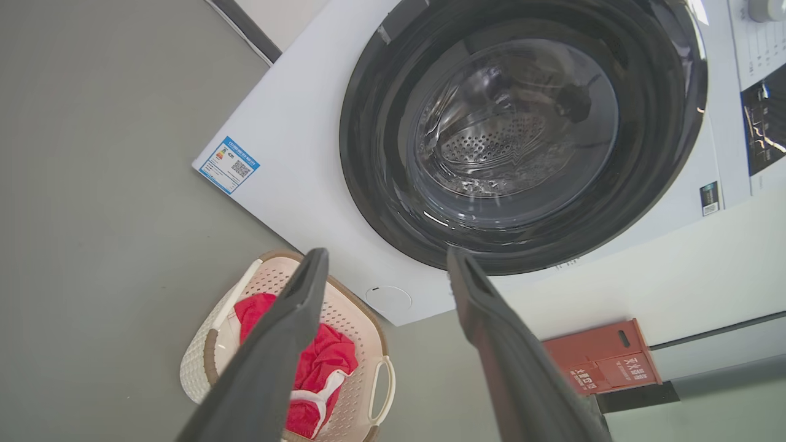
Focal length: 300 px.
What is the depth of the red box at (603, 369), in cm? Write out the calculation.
True size ≈ 26.8 cm
Edges: (593, 329), (609, 391)
Size in pixels = sqrt((609 - 593)^2 + (391 - 329)^2) = 64 px
Depth = focal length * true size / size in pixels = 300 * 26.8 / 64 = 125.6 cm
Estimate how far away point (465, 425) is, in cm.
86.0
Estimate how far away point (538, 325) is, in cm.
135.4
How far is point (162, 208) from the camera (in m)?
0.512
